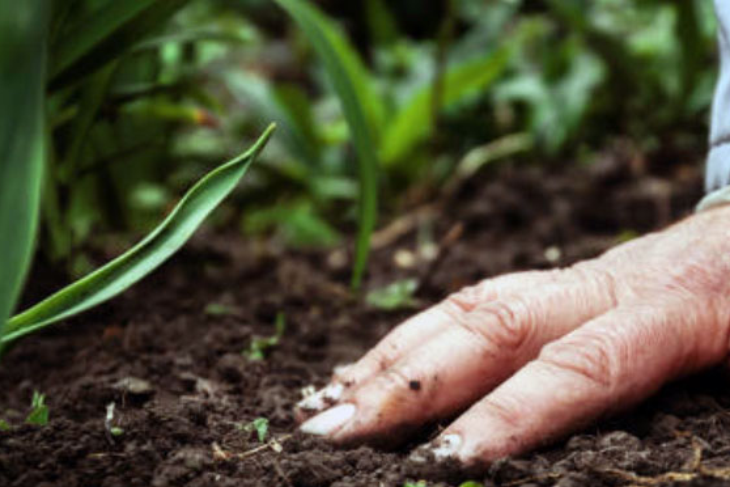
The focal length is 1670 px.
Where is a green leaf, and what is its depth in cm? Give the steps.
Location: (139, 252)
Opposite edges: (5, 343), (272, 128)
Apparent size = sqrt((272 - 5)**2 + (343 - 128)**2) = 343 px
True size ~ 9.4 cm
Depth = focal length * true size / apparent size = 1670 * 9.4 / 343 = 45.8 cm
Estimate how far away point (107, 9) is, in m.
0.537
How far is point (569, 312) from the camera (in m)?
0.521
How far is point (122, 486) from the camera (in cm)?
45.8
